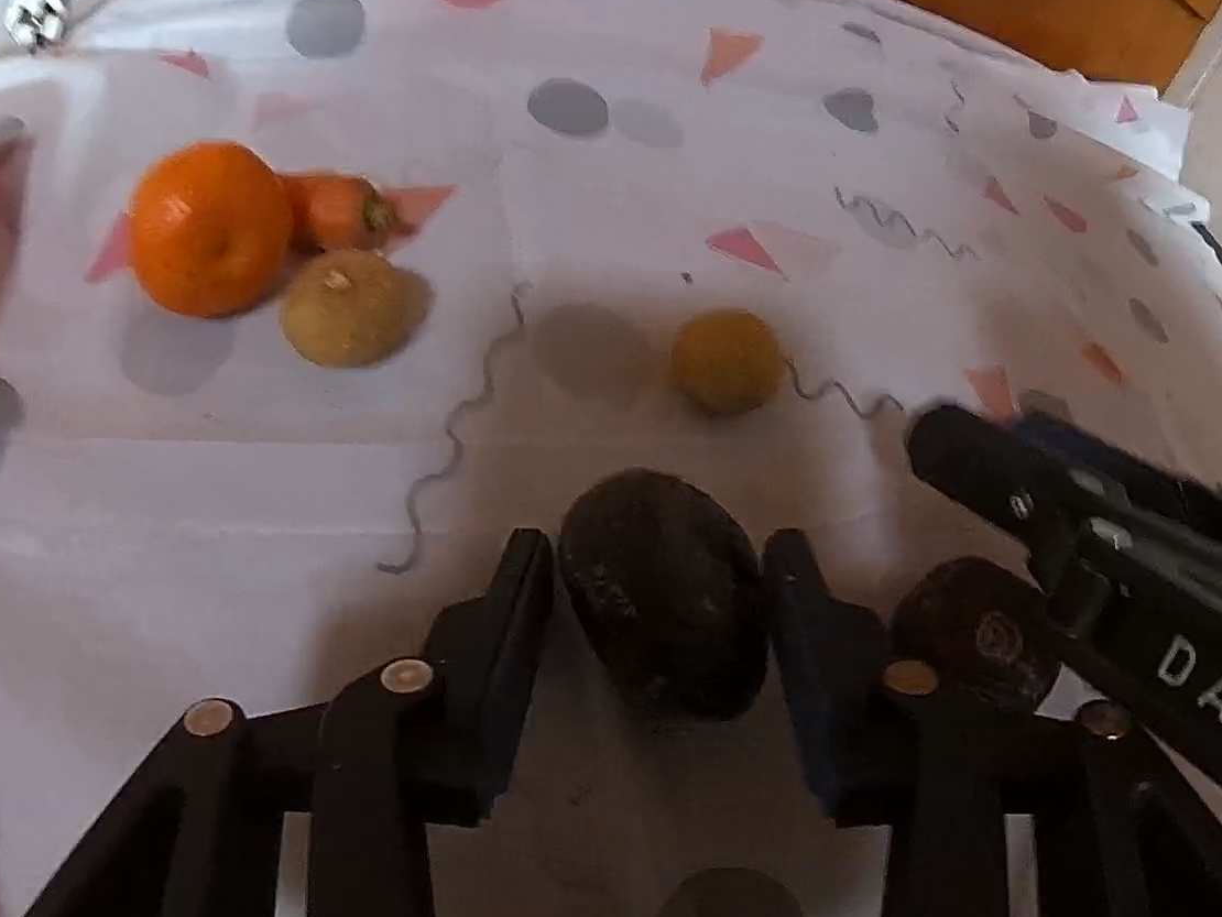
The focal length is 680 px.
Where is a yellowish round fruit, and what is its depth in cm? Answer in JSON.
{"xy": [727, 360], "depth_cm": 15.8}
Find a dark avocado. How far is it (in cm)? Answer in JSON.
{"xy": [666, 599], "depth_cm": 9.7}
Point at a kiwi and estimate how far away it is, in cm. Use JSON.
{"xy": [353, 308], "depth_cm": 12.9}
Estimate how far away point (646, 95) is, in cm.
25.2
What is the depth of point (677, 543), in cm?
10.1
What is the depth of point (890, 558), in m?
0.153
